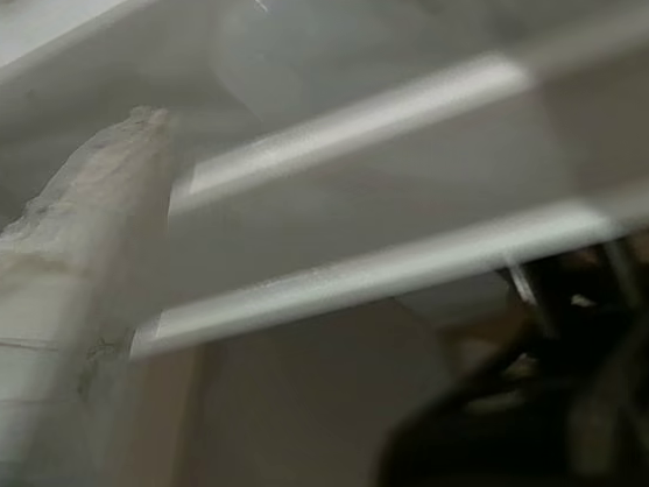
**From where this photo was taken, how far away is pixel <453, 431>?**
Around 60.2 cm.

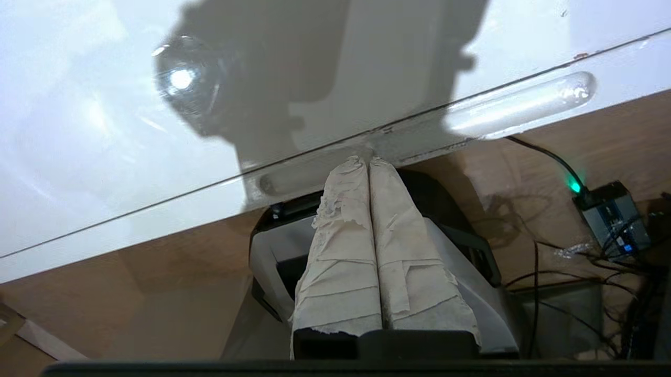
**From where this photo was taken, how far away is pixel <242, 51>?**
Around 27.1 cm.

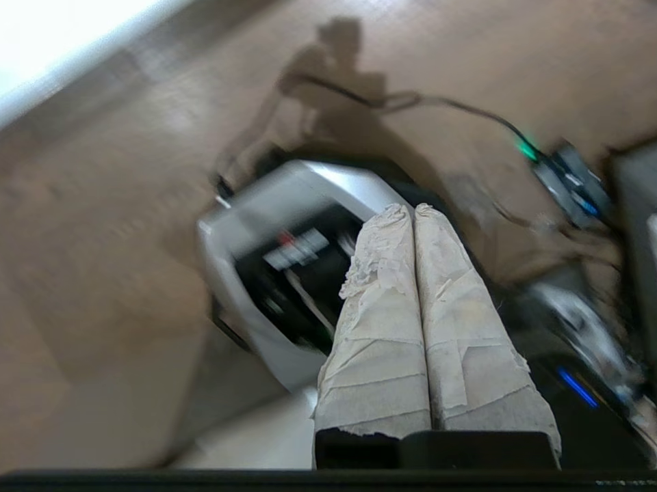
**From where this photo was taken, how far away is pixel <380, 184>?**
Around 84.3 cm.

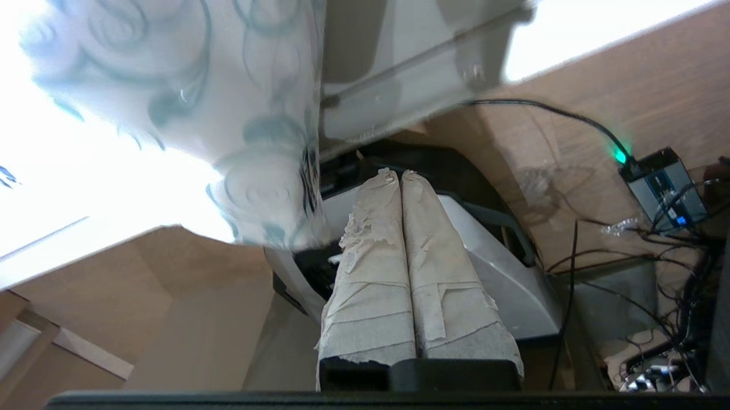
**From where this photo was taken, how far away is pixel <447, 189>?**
Around 62.0 cm.

